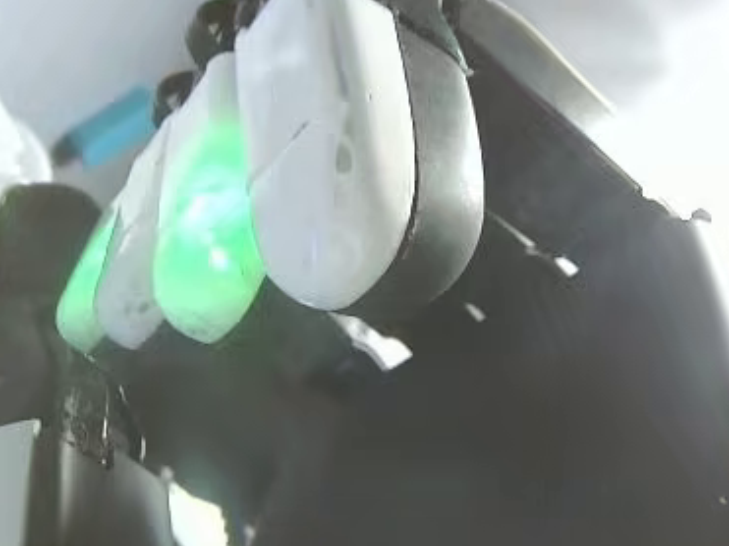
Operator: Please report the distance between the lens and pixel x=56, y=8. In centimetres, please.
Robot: 28.9cm
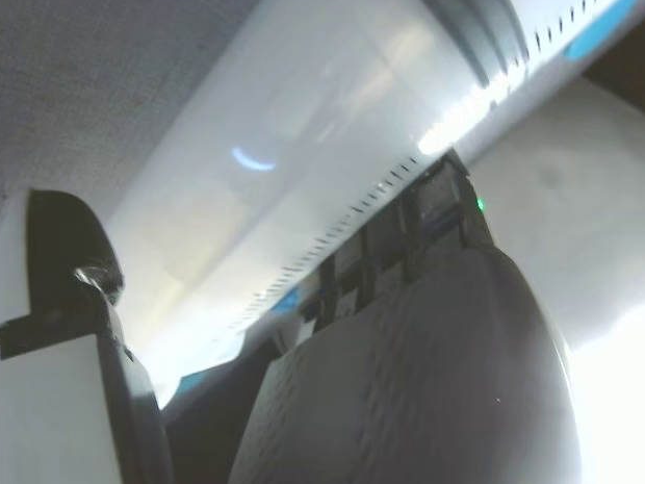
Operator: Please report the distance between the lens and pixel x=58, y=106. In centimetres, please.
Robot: 10.6cm
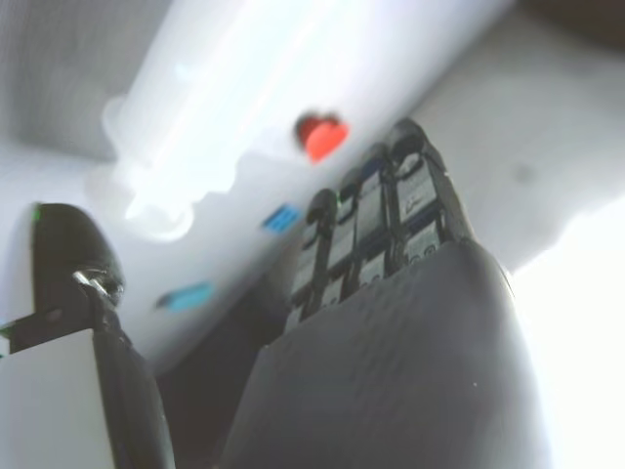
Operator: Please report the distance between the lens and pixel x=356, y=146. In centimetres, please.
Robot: 40.5cm
